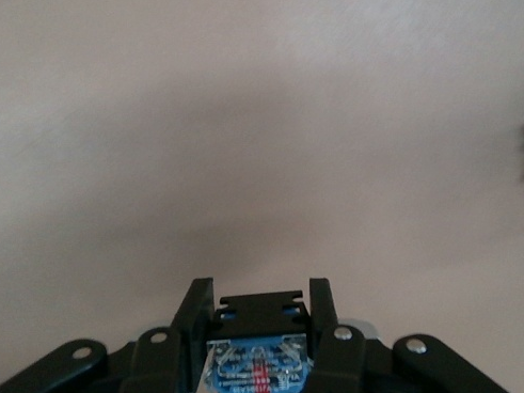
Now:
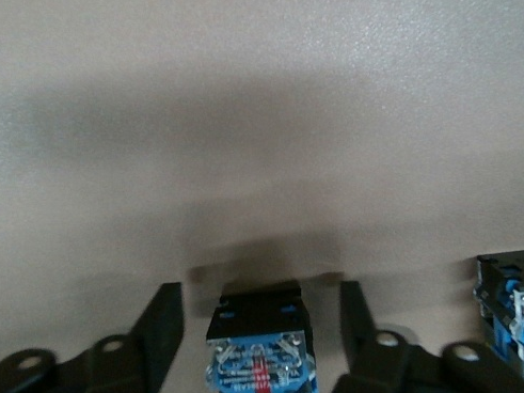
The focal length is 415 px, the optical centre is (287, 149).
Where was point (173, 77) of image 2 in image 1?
[359, 32]
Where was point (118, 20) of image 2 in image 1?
[329, 3]
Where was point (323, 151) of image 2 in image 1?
[443, 67]
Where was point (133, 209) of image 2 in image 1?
[338, 110]
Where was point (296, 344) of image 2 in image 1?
moved
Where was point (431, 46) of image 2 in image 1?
[500, 3]
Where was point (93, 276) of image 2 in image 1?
[314, 151]
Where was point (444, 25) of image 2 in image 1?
out of view
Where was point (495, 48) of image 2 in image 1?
out of view
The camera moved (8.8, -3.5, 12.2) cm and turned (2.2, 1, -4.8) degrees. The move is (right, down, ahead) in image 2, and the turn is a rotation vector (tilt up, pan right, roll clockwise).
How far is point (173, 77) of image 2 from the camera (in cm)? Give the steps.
Match in image 1: (359, 32)
Lens distortion: small
With the camera's turn undone = (359, 32) rotated by (-2.2, -1, 4.8) degrees = (360, 55)
Disparity in x = 360 - 173 = 187 px
Pixels from centre = 360 - 287 = 73 px
Depth = (focal length * move right - pixels from centre * move ahead) / disparity = (415 * 8.8 - 73 * 12.2) / 187 = (3652 - 890.6) / 187 = 2761.4 / 187 = 14.8 cm
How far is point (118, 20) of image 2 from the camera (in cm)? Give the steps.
Match in image 1: (329, 3)
Lens distortion: small
With the camera's turn undone = (329, 3) rotated by (-2.2, -1, 4.8) degrees = (332, 25)
Disparity in x = 332 - 118 = 214 px
Pixels from centre = 332 - 287 = 45 px
Depth = (focal length * move right - pixels from centre * move ahead) / disparity = (415 * 8.8 - 45 * 12.2) / 214 = (3652 - 549) / 214 = 3103 / 214 = 14.5 cm
